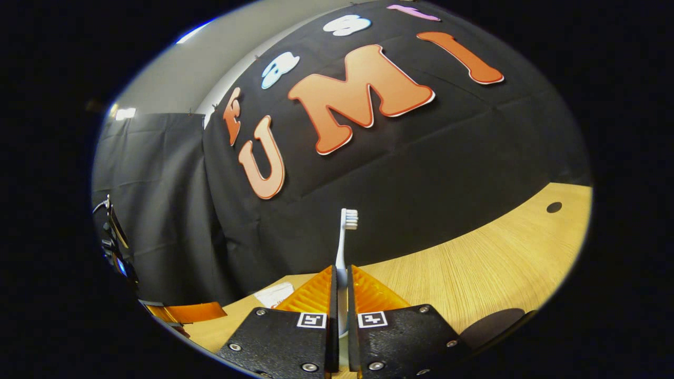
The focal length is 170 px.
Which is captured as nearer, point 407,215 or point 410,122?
point 410,122

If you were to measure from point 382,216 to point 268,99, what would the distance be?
0.679m

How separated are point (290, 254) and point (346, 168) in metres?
0.470

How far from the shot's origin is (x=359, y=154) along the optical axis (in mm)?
443

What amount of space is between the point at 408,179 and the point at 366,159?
128mm

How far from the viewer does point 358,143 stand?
0.436 m

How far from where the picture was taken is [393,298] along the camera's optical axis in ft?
0.266

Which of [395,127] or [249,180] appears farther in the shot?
[249,180]

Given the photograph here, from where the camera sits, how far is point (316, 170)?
522mm

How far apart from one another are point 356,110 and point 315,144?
0.175 metres

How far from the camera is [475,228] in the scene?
1.143ft

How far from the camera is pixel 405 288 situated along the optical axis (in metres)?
0.289

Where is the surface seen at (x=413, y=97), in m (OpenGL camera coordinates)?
(0.185, 0.277, -0.330)

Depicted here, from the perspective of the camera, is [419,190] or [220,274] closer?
[419,190]

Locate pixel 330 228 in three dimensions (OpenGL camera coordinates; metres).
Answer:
(-0.031, -0.129, -0.550)

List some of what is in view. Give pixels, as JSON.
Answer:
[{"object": "toothbrush", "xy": [340, 260]}]

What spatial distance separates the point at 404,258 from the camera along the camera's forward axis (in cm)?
43.8

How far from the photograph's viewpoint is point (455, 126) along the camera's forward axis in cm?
30.9
